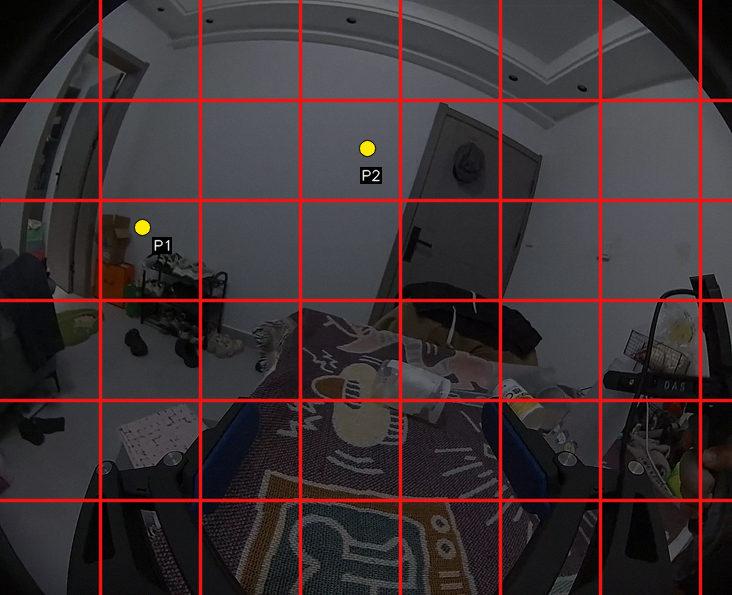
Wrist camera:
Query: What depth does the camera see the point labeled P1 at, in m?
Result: 1.60 metres
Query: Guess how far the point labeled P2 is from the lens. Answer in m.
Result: 1.59 metres
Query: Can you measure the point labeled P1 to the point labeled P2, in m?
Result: 1.81 metres
